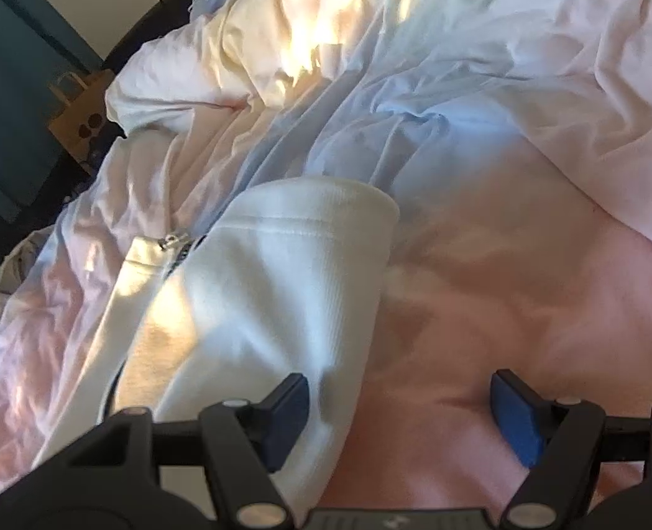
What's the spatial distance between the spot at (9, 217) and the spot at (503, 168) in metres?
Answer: 1.781
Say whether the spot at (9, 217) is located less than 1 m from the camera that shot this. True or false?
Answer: False
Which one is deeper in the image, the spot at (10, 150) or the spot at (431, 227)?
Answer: spot at (10, 150)
